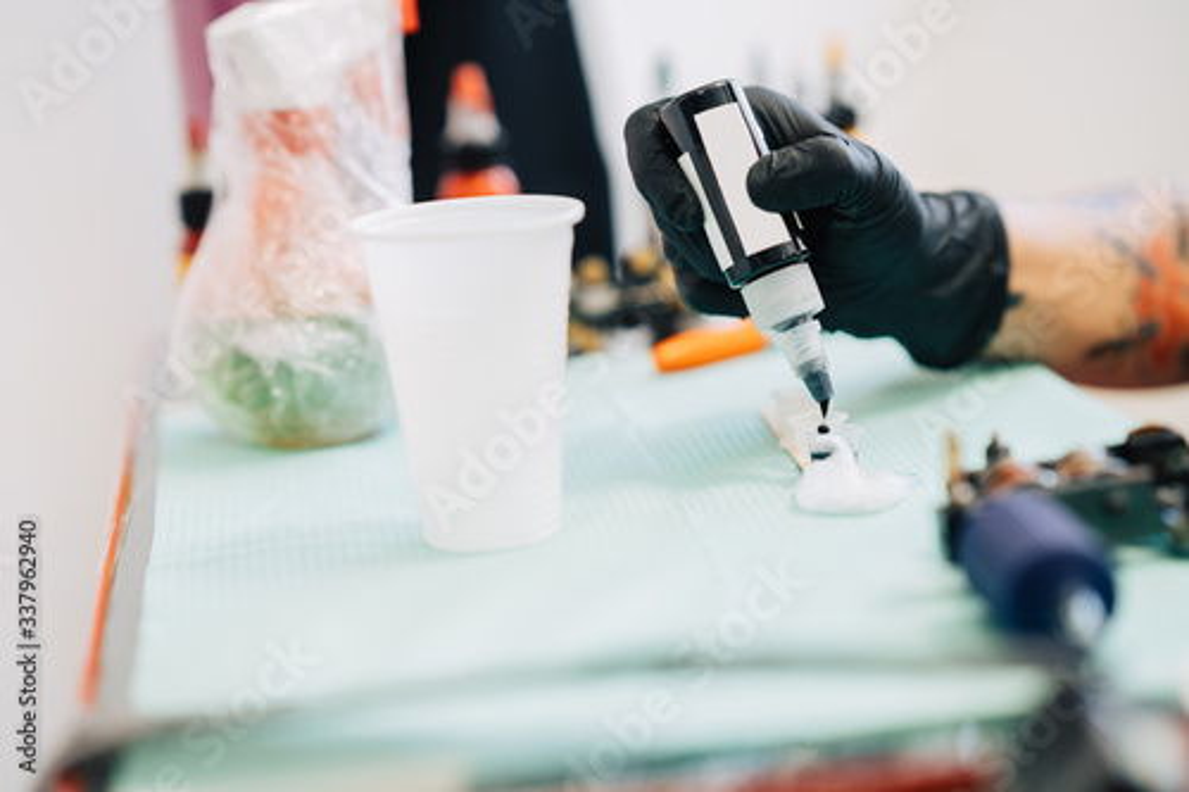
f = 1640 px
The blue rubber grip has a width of thirty-two millimetres.
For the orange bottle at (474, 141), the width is thirty-one millimetres.
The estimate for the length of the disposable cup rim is seventy-one millimetres.
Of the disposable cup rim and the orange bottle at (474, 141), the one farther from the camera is the orange bottle.
